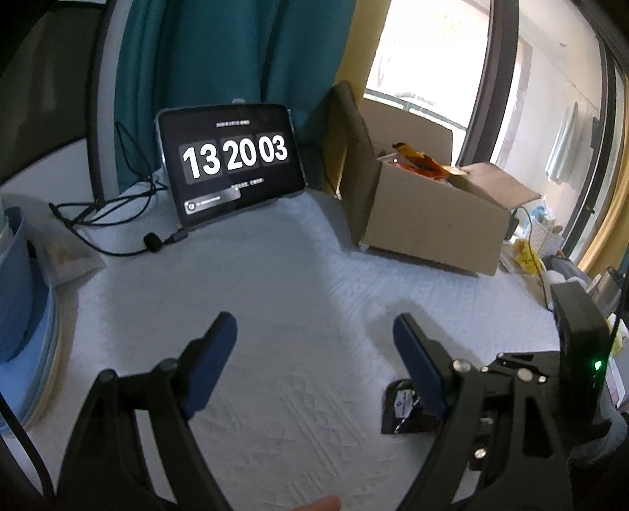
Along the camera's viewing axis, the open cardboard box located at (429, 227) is 11.8 inches out.
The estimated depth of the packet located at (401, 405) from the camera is 6.2 inches.
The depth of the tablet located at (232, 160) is 13.1 inches.
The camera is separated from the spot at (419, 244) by 12.1 inches.
